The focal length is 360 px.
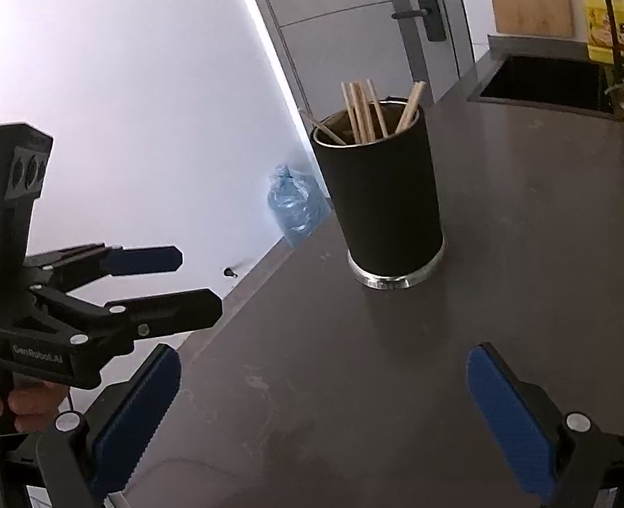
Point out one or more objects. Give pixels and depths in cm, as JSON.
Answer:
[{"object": "black cylindrical utensil holder", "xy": [381, 200], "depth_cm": 30.7}]

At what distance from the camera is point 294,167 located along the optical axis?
6.112ft

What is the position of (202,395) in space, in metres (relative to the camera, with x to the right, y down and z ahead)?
(-0.117, 0.150, 0.347)

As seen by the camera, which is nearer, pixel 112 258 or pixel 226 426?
pixel 112 258

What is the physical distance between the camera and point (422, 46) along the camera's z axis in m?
1.11

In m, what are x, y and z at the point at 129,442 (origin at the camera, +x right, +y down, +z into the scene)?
(-0.048, 0.049, 0.075)

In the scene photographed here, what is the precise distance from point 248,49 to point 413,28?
774 millimetres

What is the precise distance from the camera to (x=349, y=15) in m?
1.19

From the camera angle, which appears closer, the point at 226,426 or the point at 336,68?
the point at 226,426

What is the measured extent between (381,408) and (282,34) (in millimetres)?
1641

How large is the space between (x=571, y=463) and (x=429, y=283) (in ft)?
1.03

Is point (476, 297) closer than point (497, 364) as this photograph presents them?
No

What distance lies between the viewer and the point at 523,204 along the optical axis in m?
0.39

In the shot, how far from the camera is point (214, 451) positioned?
0.960 feet

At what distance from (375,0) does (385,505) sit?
143.6cm

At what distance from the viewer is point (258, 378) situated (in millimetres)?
342

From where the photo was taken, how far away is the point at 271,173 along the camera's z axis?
5.779 ft

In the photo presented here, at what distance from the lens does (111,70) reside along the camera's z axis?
3.461 ft
